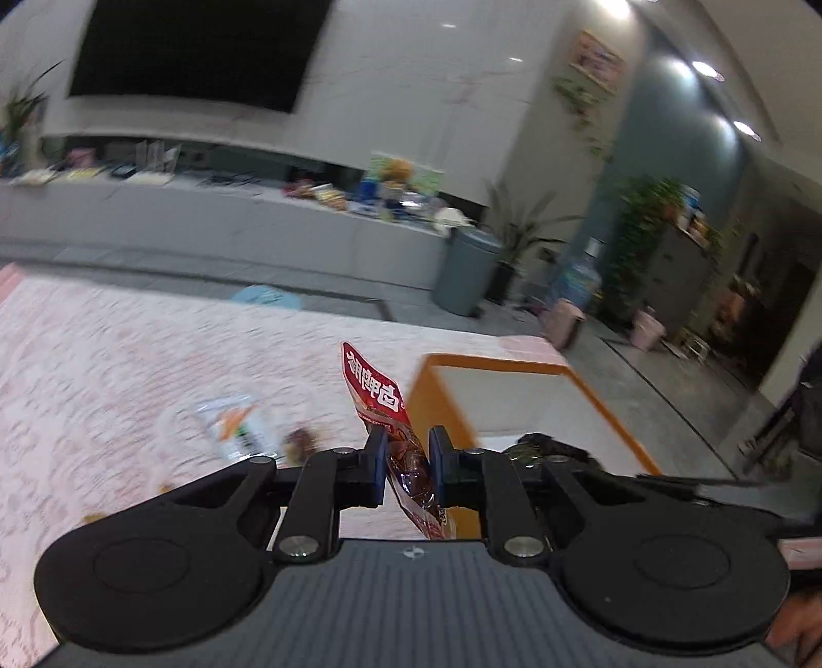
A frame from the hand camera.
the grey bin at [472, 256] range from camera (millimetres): 1711
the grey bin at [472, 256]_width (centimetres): 24.0
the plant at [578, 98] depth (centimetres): 180.7
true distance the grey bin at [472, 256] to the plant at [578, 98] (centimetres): 128.7
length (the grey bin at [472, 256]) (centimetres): 42.1
